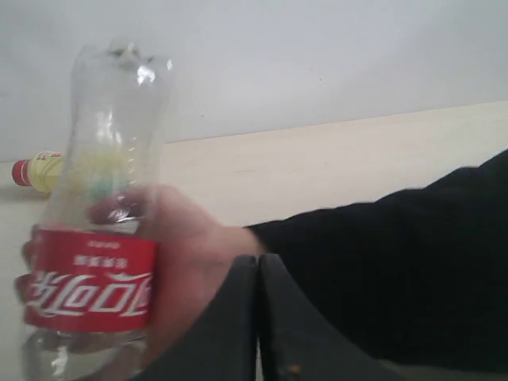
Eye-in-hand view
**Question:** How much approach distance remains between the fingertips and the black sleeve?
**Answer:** 2.2 inches.

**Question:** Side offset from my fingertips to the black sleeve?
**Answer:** Right: 2.8 inches.

